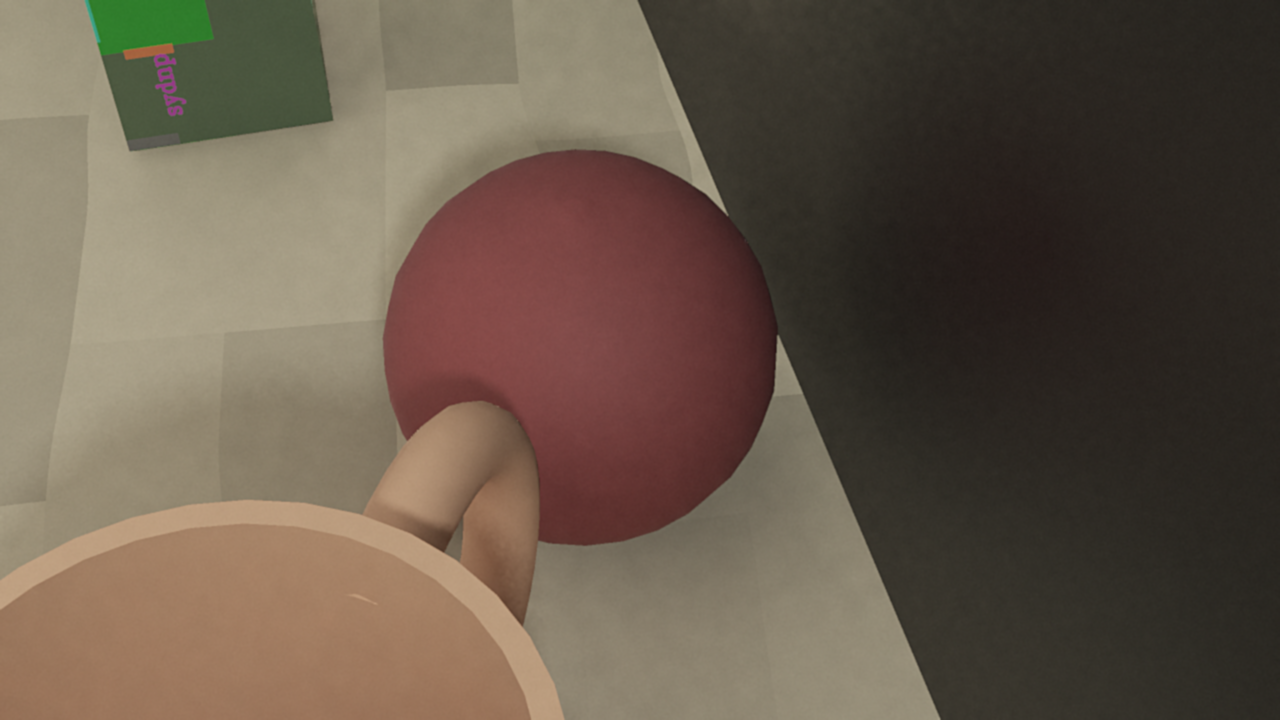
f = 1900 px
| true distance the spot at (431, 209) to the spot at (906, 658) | 119mm |
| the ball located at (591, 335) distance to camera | 247mm |
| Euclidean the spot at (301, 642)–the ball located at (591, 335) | 58mm |
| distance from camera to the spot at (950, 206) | 218mm |
